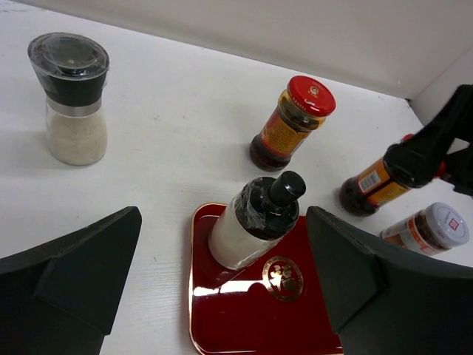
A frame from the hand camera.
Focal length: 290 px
1. Could you tell me how far to the left or right the red-capped jar at column 366, row 188 is from the fingers? Use a full sentence.
In the left-right direction, the red-capped jar at column 366, row 188 is displaced from the claw by 8.1 inches right.
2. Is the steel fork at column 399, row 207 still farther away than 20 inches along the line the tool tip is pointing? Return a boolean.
I don't see a steel fork.
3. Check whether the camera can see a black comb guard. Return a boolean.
False
